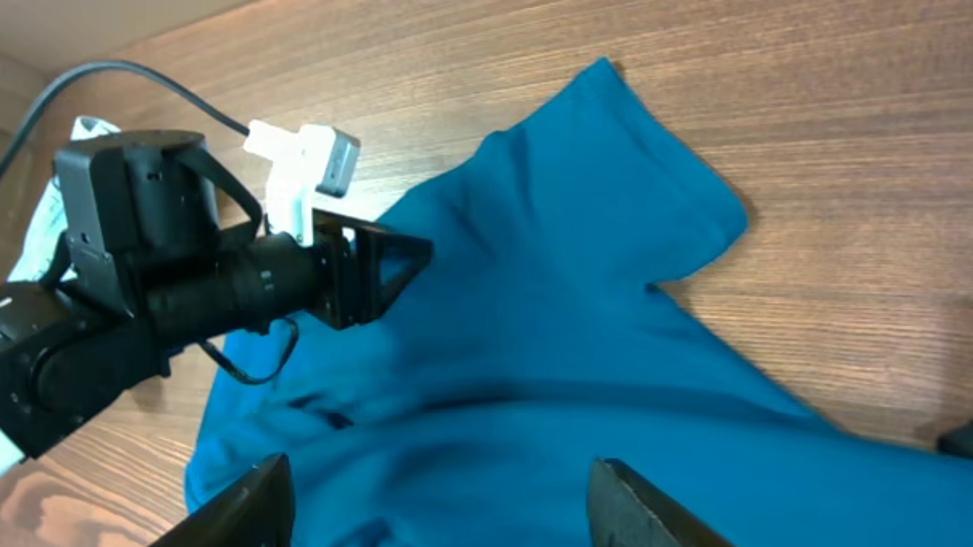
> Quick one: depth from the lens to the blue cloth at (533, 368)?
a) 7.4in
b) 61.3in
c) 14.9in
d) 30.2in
c)
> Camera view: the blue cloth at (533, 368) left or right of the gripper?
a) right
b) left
a)
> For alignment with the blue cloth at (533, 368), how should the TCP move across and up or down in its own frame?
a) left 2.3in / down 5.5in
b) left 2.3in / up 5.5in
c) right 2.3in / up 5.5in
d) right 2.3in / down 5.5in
d)
